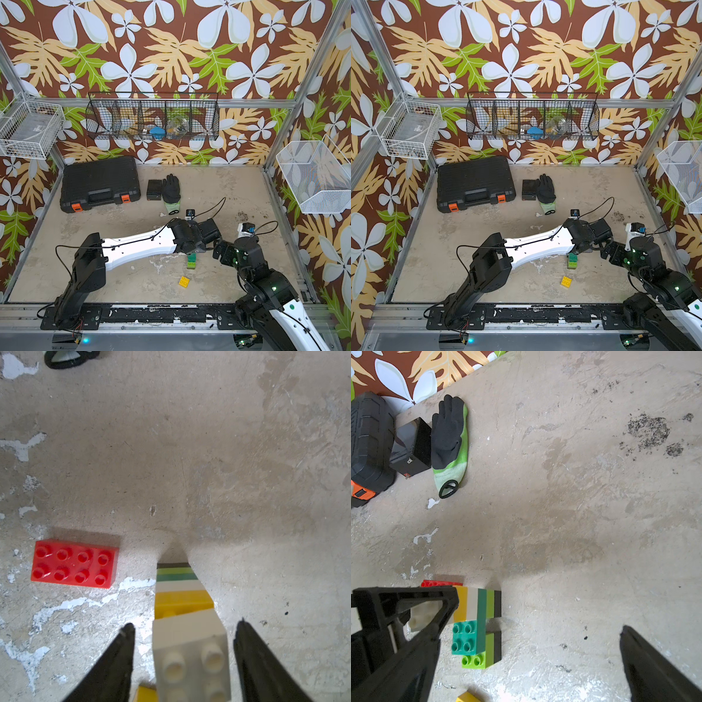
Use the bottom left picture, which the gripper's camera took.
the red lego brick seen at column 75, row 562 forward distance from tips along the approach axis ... 7 cm
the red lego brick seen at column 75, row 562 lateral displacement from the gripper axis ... left 10 cm
